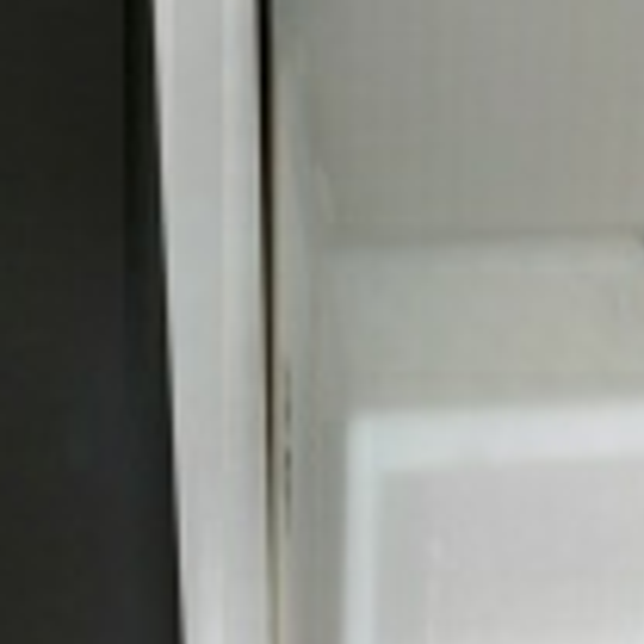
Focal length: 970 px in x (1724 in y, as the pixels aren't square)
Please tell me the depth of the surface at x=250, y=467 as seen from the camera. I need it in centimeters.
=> 21.8 cm or so.
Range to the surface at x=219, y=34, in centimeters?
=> 19.2 cm or so.
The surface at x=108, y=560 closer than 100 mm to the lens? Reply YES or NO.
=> NO
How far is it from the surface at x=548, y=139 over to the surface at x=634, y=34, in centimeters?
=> 2.3 cm
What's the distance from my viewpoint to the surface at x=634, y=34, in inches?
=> Maybe 9.1 in.
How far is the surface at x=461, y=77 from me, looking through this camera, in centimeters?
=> The depth is 22.9 cm.
